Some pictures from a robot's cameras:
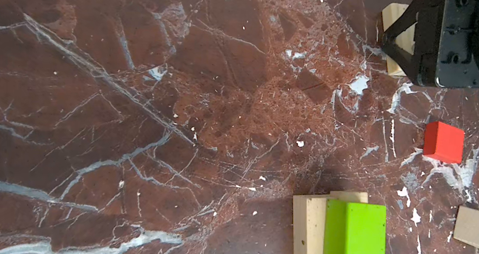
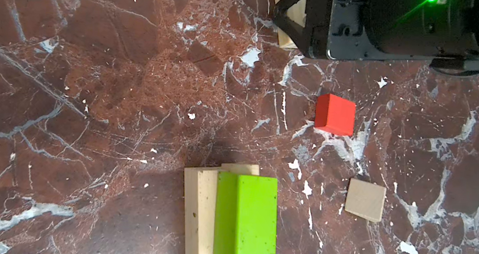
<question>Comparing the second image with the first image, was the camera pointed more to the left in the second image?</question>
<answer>no</answer>
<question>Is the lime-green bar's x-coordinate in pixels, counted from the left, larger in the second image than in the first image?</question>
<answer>no</answer>
